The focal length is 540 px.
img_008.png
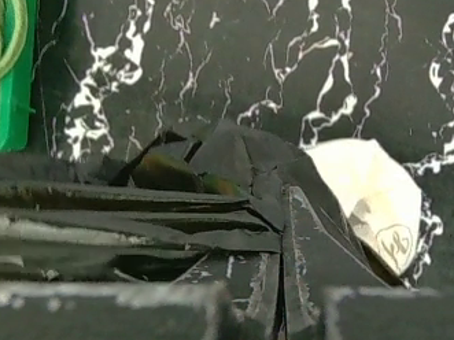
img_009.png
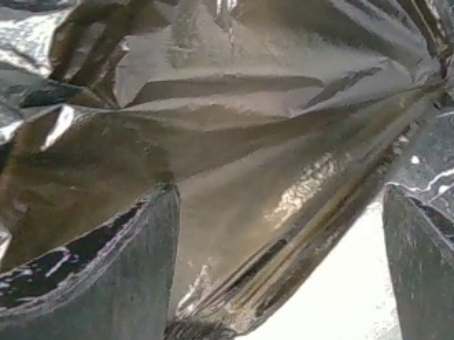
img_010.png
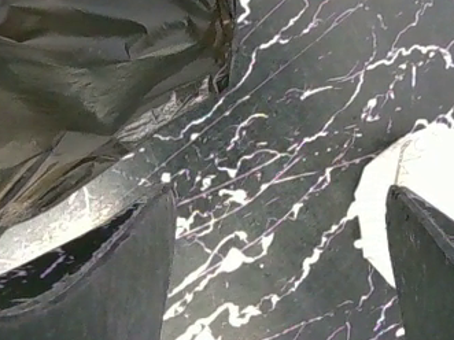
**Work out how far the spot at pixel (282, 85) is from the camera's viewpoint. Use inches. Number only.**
16.2

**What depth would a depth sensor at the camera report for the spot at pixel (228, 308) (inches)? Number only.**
16.4

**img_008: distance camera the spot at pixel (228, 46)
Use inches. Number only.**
21.0

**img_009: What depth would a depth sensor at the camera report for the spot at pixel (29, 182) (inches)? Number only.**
4.9

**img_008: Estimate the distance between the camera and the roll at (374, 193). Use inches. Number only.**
15.7

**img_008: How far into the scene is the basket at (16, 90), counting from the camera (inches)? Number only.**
20.0

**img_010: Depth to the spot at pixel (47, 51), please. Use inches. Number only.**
5.6

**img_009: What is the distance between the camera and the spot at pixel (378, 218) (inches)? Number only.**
14.6

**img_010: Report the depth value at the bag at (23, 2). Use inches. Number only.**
5.0

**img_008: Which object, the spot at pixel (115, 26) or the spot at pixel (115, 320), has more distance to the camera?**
spot at pixel (115, 26)

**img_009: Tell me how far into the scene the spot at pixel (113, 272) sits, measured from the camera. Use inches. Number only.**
3.8

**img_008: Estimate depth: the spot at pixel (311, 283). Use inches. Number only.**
3.2

